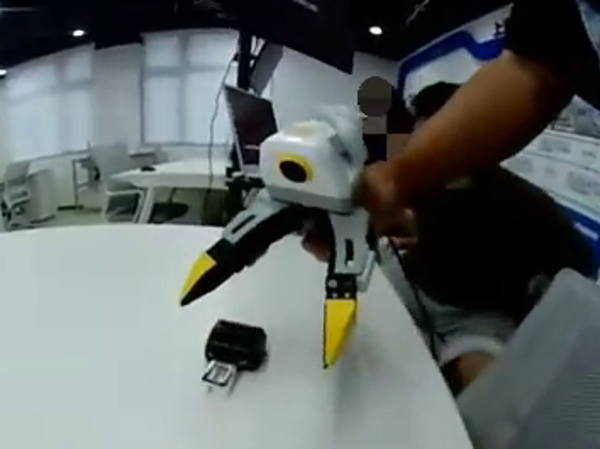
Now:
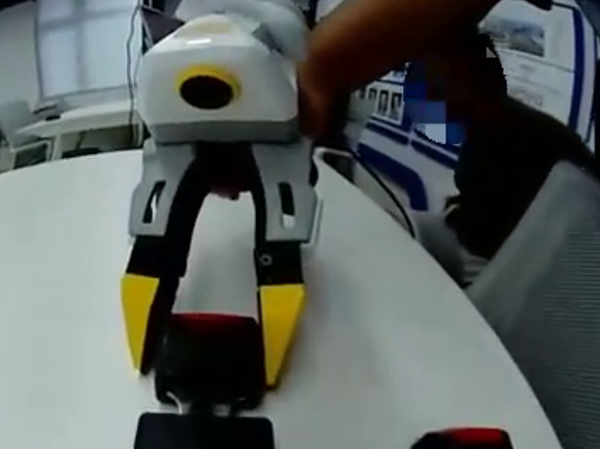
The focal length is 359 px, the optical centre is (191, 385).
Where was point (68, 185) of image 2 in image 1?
[143, 253]
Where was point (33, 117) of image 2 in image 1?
[130, 162]
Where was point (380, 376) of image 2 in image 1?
out of view
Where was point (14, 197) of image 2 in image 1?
[96, 254]
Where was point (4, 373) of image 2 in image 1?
[59, 405]
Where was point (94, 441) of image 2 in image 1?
out of view
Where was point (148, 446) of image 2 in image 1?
out of view
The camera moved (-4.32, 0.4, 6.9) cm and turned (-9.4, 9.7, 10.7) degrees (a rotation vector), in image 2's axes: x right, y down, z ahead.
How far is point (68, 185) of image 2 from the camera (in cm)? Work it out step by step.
Same point in image 1: (143, 253)
Lens distortion: too large to triangulate
Depth ≈ 42.6 cm
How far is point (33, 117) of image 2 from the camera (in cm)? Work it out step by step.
Same point in image 1: (130, 162)
Lens distortion: too large to triangulate
Depth ≈ 163.5 cm
